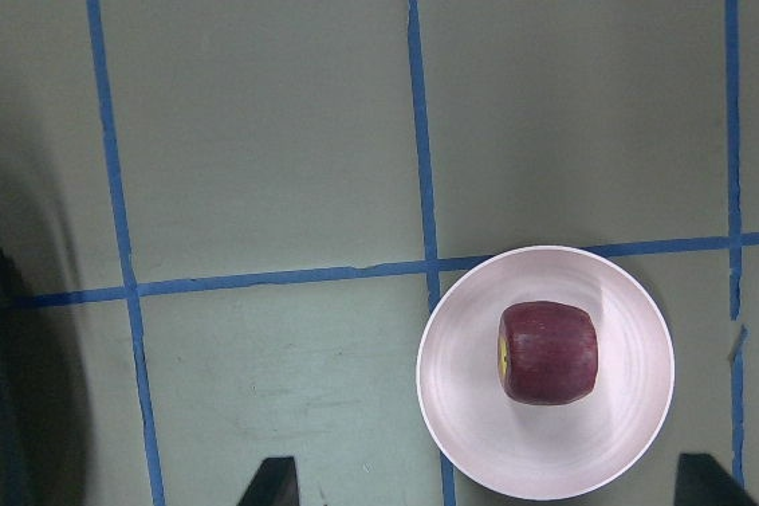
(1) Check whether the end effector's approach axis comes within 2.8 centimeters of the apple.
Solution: No
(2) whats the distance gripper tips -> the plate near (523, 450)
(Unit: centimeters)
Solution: 35
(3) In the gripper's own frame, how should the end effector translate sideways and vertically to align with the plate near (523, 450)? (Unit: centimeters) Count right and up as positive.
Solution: [5, -14]
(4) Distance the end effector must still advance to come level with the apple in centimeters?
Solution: 26
